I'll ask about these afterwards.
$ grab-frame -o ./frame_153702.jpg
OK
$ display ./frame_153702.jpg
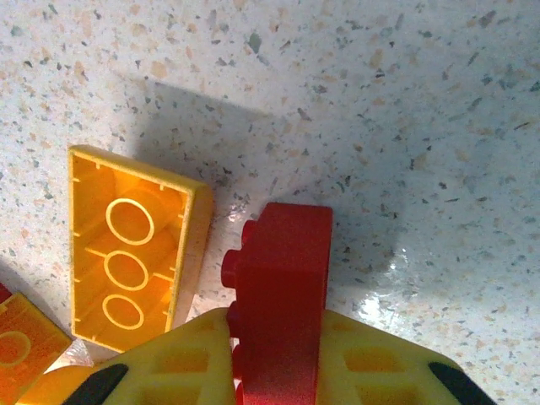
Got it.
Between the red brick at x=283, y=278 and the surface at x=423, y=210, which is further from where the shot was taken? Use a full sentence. Comparing the red brick at x=283, y=278 and the surface at x=423, y=210, the more distant object is the surface at x=423, y=210.
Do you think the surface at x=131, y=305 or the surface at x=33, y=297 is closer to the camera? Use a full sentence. Looking at the surface at x=131, y=305 and the surface at x=33, y=297, the camera sits closer to the surface at x=131, y=305.
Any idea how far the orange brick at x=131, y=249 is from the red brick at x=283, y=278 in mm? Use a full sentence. The vector from the orange brick at x=131, y=249 to the red brick at x=283, y=278 has a length of 44 mm.
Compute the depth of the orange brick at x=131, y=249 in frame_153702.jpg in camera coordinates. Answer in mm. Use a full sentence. The distance from the camera to the orange brick at x=131, y=249 in frame_153702.jpg comes out to 88 mm.
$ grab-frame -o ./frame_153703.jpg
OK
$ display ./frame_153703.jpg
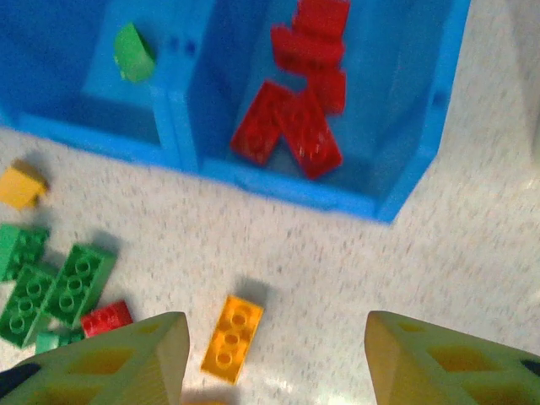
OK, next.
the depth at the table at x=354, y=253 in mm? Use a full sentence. From the lens, the table at x=354, y=253 is about 280 mm away.
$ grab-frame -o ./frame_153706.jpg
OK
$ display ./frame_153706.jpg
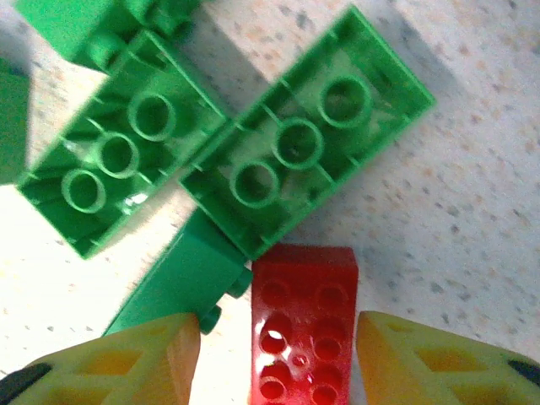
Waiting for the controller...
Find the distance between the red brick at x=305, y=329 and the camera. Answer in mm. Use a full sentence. From the lens, the red brick at x=305, y=329 is about 100 mm away.
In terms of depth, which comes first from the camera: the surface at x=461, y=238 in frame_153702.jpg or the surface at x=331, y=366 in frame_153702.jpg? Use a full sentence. Of the two, the surface at x=461, y=238 in frame_153702.jpg and the surface at x=331, y=366 in frame_153702.jpg, the one nearest the camera is the surface at x=331, y=366 in frame_153702.jpg.
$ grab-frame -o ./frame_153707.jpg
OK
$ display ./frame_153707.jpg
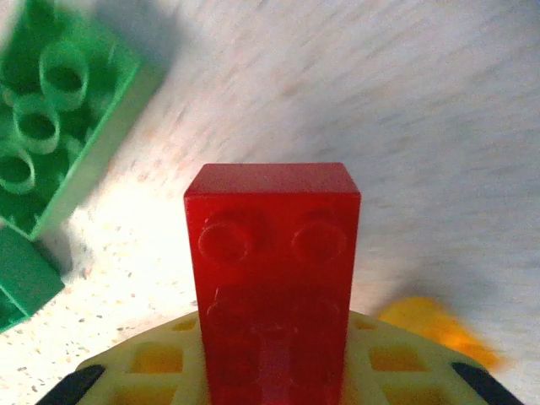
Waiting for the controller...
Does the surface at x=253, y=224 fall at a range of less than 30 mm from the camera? No.
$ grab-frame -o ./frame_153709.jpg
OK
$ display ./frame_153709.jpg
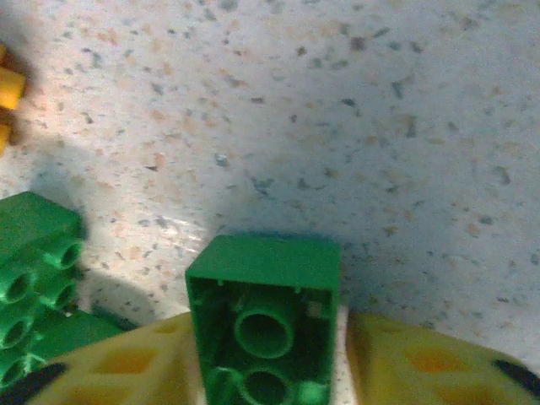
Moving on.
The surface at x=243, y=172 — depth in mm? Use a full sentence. Seen from the camera, the surface at x=243, y=172 lies at a depth of 83 mm.
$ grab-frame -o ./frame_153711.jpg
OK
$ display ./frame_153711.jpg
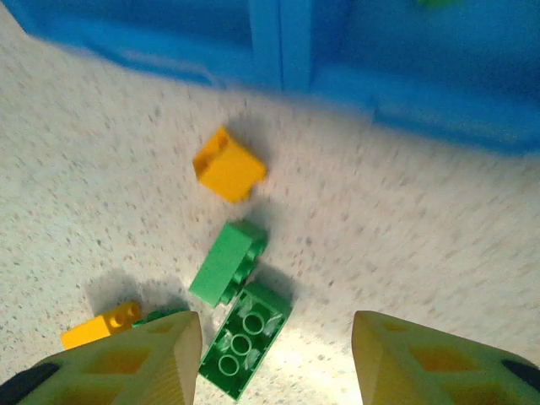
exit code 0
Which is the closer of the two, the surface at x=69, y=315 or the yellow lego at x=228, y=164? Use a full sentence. In the depth comparison of the surface at x=69, y=315 and the yellow lego at x=228, y=164, the closer one is the yellow lego at x=228, y=164.
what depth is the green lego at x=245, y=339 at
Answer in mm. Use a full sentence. From the lens, the green lego at x=245, y=339 is about 199 mm away.
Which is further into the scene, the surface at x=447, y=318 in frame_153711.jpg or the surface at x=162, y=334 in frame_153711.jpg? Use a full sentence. Out of the surface at x=447, y=318 in frame_153711.jpg and the surface at x=162, y=334 in frame_153711.jpg, the one further from the camera is the surface at x=447, y=318 in frame_153711.jpg.
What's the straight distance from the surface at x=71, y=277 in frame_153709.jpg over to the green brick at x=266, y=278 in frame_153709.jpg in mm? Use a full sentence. The straight-line distance between the surface at x=71, y=277 in frame_153709.jpg and the green brick at x=266, y=278 in frame_153709.jpg is 72 mm.
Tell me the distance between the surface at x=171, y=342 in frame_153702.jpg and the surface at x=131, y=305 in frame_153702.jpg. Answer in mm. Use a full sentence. The direct distance between the surface at x=171, y=342 in frame_153702.jpg and the surface at x=131, y=305 in frame_153702.jpg works out to 37 mm.
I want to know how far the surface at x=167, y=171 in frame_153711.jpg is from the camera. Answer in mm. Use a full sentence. Looking through the camera, the surface at x=167, y=171 in frame_153711.jpg is about 228 mm away.
